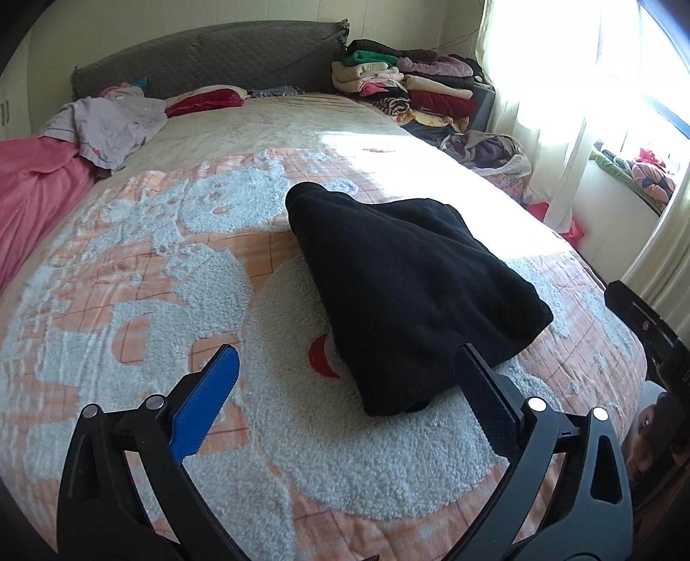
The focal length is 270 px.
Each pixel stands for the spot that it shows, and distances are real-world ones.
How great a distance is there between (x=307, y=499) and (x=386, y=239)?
0.651 ft

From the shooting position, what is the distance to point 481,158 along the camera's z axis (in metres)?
1.216

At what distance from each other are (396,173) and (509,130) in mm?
1545

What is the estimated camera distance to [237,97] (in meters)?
1.066

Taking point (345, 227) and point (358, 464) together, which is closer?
point (358, 464)

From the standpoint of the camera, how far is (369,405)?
5.96 inches

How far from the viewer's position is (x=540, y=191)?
1191 mm

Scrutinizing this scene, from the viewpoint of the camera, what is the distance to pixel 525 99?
1.097 meters

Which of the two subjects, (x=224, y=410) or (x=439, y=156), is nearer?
(x=224, y=410)

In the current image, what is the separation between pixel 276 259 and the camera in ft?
0.927

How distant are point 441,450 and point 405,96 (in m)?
1.690

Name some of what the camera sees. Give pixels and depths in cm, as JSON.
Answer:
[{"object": "black garment", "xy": [410, 294], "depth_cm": 18.0}, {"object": "bedspread", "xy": [130, 281], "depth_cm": 22.8}]

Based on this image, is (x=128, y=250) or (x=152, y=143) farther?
(x=152, y=143)

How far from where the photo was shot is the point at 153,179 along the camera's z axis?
407 millimetres

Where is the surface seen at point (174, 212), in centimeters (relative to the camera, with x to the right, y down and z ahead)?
(-25.9, -9.5, 33.7)

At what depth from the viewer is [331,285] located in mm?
196

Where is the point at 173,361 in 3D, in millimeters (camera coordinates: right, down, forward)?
(-137, 69, 173)

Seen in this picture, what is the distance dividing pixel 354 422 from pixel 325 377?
0.042 meters
